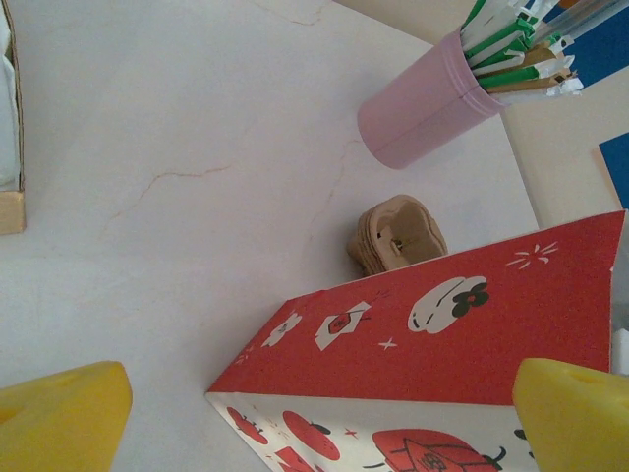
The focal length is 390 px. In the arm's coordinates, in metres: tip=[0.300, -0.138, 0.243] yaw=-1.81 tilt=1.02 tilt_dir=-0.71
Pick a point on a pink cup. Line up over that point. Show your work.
Pink cup: at (435, 100)
Spot straight below the gripper: (123, 395)
Gap right in the image ≈ 0.238 m
Gap up in the image ≈ 0.296 m
Image right, in the arm's axes = (cos(yaw), sin(yaw)) = (cos(-1.81), sin(-1.81)) = (-0.237, -0.972)
Image up, in the arm's axes = (-sin(yaw), cos(yaw)) = (0.972, -0.237)
Move = gap right · image right + gap up · image up = 0.238 · (-0.237, -0.972) + 0.296 · (0.972, -0.237) = (0.231, -0.301) m
Goal = tip + move = (0.300, -0.138) + (0.231, -0.301) = (0.531, -0.439) m
Length of the move = √(0.231² + (-0.301)²) = 0.379 m
Already lined up (within 0.02 m)? 0.379 ≥ 0.02, so no
